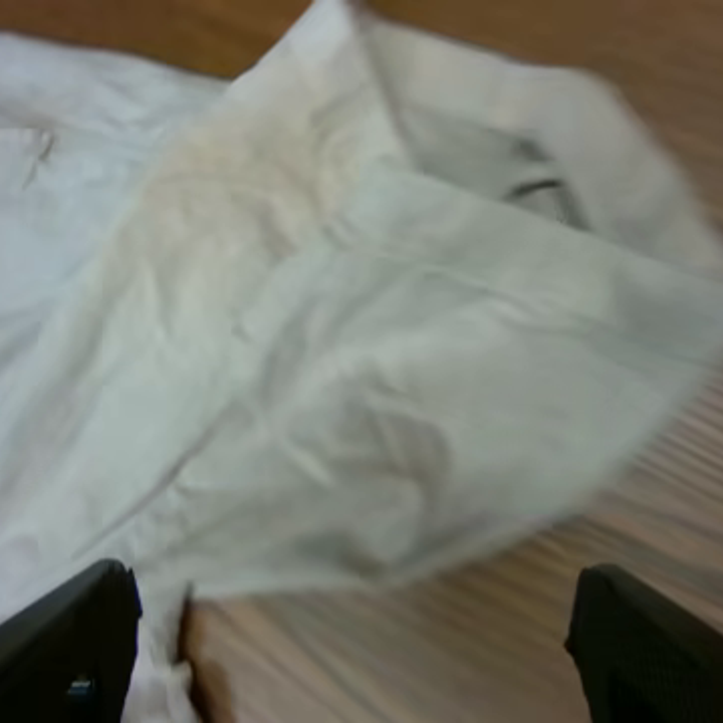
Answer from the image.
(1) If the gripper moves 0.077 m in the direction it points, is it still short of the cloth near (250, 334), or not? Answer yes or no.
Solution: yes
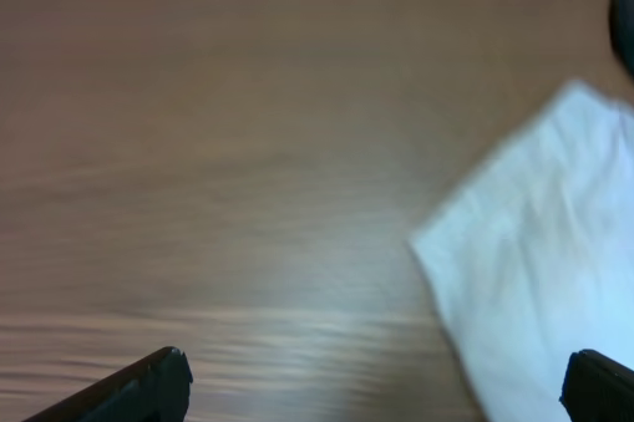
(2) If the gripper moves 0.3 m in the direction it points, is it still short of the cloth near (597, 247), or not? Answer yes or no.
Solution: no
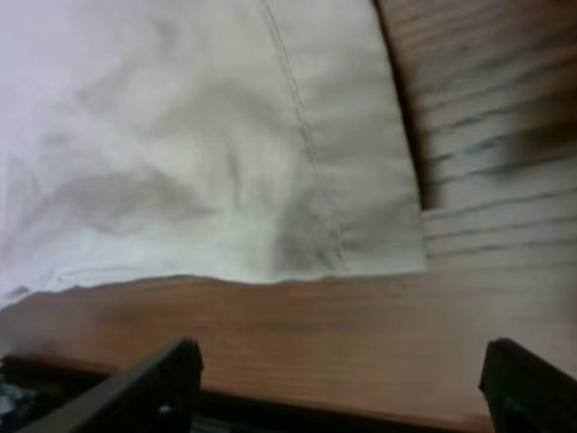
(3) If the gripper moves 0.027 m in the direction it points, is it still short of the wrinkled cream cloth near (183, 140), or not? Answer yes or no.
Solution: yes
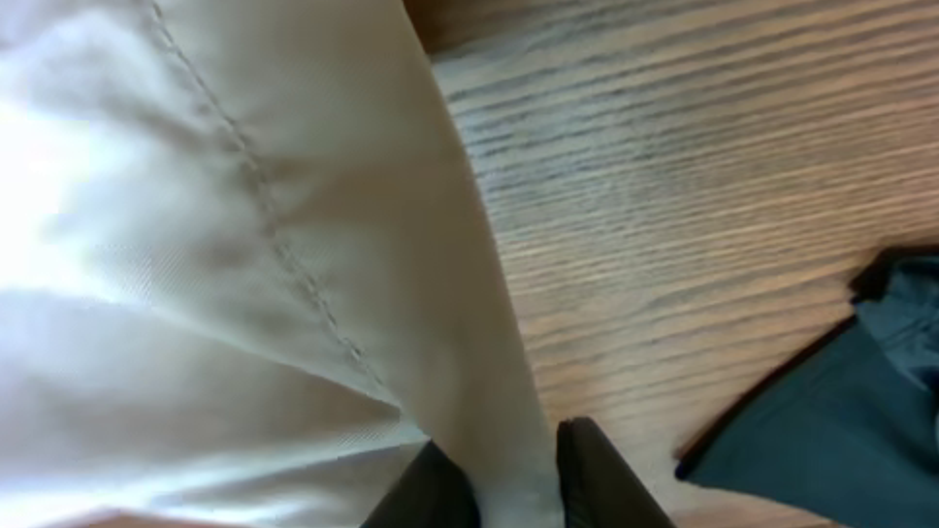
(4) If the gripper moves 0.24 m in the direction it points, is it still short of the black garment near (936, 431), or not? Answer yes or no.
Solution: no
